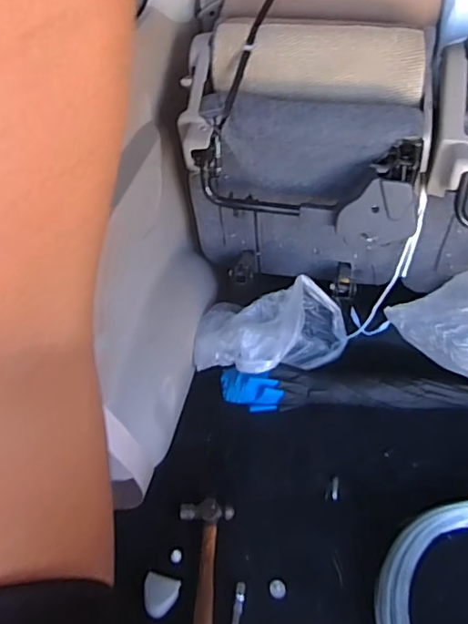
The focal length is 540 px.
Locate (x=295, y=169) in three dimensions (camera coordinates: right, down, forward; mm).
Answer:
(122, -283, 1041)

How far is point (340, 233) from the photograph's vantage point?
40.40 inches

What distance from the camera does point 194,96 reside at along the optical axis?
997 mm

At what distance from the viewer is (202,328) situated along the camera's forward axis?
126.1cm

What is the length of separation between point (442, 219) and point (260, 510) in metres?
0.69

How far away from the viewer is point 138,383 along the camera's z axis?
106.7 cm

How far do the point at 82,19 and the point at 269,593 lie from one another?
38.84 inches

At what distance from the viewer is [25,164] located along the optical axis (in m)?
0.15

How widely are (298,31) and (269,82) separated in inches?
4.37

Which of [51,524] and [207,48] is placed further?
[207,48]

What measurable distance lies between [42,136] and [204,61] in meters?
0.97

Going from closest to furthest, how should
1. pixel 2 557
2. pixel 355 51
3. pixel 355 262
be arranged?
pixel 2 557 → pixel 355 51 → pixel 355 262

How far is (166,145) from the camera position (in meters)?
1.15

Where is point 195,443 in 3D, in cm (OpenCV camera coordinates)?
(-7.9, 26.0, 115.1)

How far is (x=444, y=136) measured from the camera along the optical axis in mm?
944

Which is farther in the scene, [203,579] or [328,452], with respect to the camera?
[328,452]

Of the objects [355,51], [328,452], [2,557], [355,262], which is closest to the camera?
[2,557]

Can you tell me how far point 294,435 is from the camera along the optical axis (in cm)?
118.0

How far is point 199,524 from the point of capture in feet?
3.39

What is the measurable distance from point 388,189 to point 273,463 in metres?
0.59

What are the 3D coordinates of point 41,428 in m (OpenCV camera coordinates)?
(-0.058, 0.034, 0.168)

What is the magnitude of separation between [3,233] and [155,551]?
0.95 m

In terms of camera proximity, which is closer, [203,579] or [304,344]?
[203,579]
